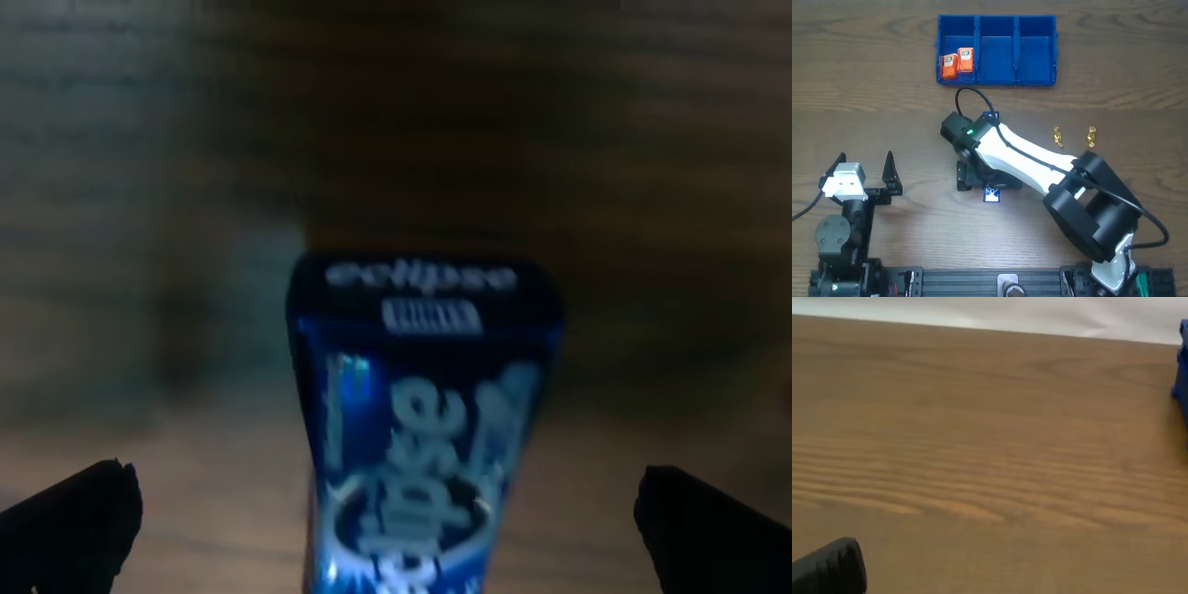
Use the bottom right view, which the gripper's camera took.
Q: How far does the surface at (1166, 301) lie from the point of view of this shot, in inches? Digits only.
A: 21.3
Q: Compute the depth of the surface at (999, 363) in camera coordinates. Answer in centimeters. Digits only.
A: 53.8
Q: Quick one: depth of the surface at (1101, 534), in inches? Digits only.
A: 12.5
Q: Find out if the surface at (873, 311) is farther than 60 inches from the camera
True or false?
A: False
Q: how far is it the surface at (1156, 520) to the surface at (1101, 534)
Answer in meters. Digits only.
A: 0.046
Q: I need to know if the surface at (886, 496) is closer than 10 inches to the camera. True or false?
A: False
